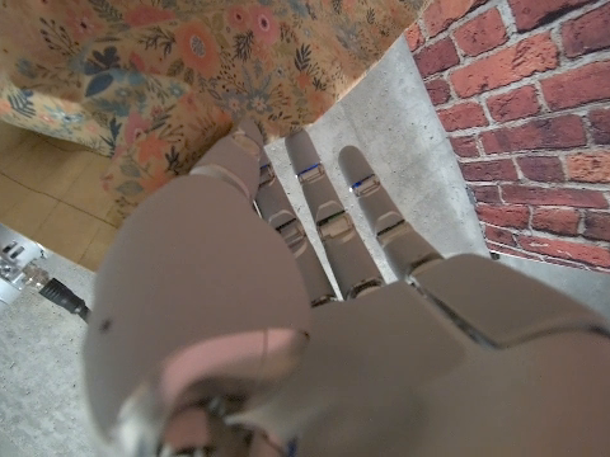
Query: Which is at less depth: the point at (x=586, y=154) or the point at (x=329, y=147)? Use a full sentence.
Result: Between the point at (x=586, y=154) and the point at (x=329, y=147), the lens is nearest to the point at (x=586, y=154).
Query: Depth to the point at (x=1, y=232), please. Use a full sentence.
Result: In this image, the depth of the point at (x=1, y=232) is roughly 6.3 inches.
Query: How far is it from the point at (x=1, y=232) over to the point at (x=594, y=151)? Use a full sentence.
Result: The distance from the point at (x=1, y=232) to the point at (x=594, y=151) is 31.0 inches.
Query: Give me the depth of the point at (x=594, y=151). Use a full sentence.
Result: The camera sees the point at (x=594, y=151) at a depth of 21.0 inches.
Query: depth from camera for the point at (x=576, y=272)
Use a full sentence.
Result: The estimated depth of the point at (x=576, y=272) from the camera is 44.6 inches.
